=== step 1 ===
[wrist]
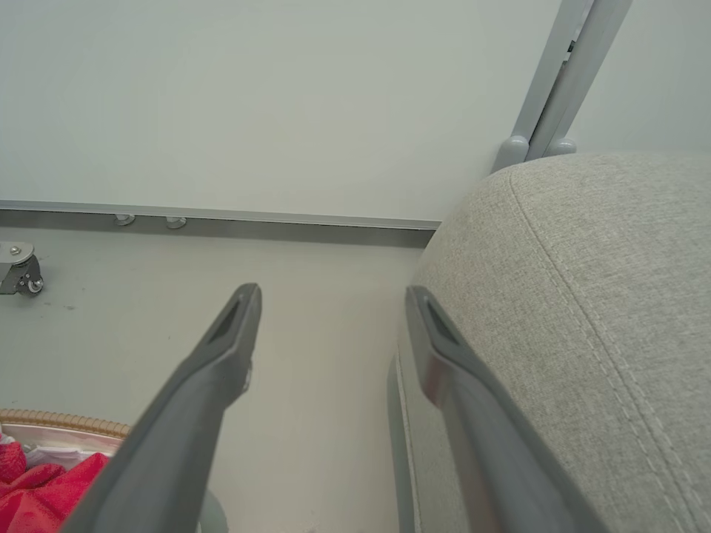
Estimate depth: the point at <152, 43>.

421 millimetres

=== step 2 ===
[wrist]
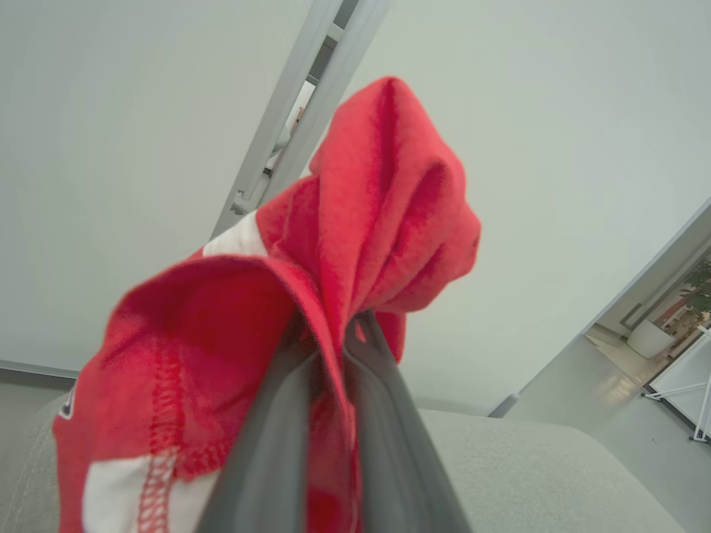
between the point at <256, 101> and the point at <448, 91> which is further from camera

The point at <448, 91>

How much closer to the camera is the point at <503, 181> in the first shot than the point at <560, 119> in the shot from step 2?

385 millimetres

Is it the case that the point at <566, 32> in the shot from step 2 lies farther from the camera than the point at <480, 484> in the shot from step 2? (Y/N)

Y

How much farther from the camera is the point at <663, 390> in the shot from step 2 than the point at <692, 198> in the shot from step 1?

3008 millimetres

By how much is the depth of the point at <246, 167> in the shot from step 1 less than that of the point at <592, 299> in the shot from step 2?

488 millimetres

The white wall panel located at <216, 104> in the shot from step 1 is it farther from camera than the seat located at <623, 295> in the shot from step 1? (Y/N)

Y

